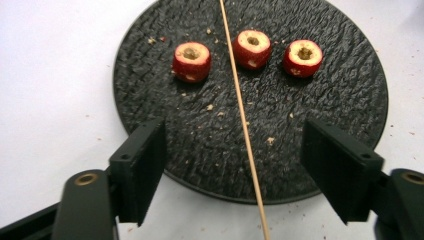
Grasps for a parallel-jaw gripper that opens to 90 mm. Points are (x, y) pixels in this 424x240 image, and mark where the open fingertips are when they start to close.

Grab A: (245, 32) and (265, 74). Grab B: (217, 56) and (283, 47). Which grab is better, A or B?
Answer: A

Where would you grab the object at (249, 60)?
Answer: [[235, 24], [271, 87]]

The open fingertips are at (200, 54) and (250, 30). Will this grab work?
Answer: No

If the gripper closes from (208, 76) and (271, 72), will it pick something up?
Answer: No

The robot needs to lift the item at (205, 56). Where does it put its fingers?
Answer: [[159, 71], [224, 68]]

